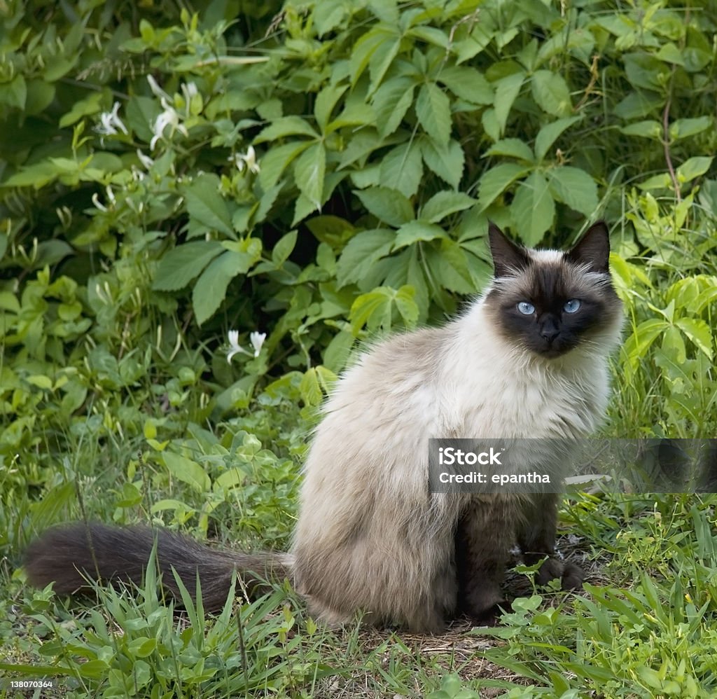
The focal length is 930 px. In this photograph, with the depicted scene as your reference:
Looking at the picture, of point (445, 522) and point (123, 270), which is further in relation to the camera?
point (123, 270)

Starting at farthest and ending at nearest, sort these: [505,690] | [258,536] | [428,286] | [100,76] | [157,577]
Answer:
[100,76] > [428,286] > [258,536] > [157,577] > [505,690]

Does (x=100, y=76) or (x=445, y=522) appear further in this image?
(x=100, y=76)

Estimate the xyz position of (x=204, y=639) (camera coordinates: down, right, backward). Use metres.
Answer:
(0.82, -0.43, -2.60)

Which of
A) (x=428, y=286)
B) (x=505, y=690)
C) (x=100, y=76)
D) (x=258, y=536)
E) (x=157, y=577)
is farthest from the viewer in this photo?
(x=100, y=76)

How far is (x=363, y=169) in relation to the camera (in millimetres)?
4504

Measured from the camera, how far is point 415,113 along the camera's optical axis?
14.5 feet

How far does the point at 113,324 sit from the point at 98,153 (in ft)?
3.22

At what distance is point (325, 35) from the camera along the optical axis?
4.93 meters

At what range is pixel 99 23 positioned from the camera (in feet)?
17.7

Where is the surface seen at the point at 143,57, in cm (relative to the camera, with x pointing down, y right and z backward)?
(-167, -123, -530)

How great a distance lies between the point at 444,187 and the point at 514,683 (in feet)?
9.07

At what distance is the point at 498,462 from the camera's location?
2803 mm

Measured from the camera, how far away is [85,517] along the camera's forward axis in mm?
2740

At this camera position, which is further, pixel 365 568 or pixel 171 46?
pixel 171 46

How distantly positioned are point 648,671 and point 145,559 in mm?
1603

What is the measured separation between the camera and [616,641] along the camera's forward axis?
96.6 inches

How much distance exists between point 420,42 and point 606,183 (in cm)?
113

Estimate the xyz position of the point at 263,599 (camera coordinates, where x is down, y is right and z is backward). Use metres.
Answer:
(0.78, -0.30, -2.88)

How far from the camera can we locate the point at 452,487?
2.82 m

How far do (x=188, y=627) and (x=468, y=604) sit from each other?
879 mm

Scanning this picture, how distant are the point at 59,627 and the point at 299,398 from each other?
1.75m

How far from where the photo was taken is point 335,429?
3.03 metres
